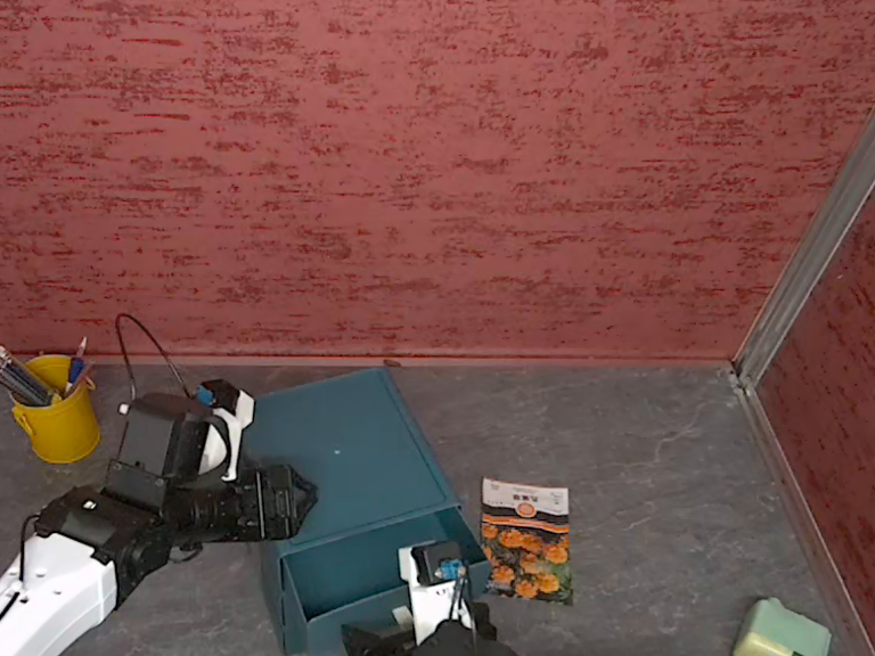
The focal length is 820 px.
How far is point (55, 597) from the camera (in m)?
0.530
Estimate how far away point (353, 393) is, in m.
0.898
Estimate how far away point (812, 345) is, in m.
1.137
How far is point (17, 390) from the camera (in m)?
1.031
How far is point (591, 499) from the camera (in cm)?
108.9
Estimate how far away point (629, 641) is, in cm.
95.7
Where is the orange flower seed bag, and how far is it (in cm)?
(525, 526), 105.7 cm
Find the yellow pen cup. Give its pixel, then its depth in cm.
(58, 432), 105.4 cm
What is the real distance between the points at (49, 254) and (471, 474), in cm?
64.4
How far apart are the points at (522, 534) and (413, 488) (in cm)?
28.3
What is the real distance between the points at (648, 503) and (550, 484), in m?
0.128
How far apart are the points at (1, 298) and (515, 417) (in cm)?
75.7
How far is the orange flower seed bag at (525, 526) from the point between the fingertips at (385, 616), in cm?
36.5
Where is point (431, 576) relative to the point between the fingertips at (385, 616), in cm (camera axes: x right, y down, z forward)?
2.6, -5.7, -12.0
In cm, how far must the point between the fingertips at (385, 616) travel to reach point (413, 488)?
13.6
